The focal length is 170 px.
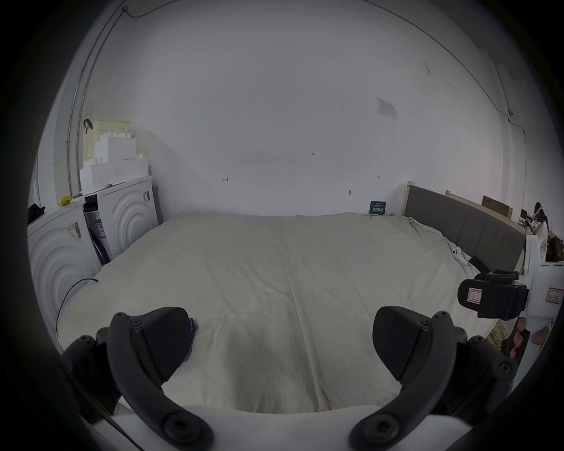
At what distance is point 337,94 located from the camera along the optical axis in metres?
0.988

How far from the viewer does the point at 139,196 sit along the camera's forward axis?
867 millimetres

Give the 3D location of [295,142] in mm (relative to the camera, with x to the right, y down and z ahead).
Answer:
(96, -613, 1119)

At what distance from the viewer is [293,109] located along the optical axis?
102.2cm

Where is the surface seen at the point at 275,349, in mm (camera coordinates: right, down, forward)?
(-17, 288, 321)

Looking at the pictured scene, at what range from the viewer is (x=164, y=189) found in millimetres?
1157

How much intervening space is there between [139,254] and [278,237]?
722 mm

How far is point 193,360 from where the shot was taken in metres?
0.261

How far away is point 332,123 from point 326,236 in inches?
34.10

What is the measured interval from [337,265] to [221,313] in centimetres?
46.5

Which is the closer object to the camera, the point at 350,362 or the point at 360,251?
the point at 350,362

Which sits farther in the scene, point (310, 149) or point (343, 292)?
point (310, 149)

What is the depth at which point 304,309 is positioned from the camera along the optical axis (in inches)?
17.31

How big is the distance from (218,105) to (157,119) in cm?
55.6

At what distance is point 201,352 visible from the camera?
0.286 m

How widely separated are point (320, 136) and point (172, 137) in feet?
3.782

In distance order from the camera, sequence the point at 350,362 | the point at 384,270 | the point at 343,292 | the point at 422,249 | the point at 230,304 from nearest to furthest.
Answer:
the point at 350,362, the point at 230,304, the point at 343,292, the point at 384,270, the point at 422,249

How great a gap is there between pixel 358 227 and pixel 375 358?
84.1 centimetres

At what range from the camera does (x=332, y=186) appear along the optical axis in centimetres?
125.7

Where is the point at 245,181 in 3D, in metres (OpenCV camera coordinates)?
(-0.274, -0.332, 1.198)

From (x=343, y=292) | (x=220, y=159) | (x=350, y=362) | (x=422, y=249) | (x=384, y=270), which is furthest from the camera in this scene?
(x=220, y=159)

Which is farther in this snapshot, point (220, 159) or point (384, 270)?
point (220, 159)

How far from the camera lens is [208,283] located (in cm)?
50.8
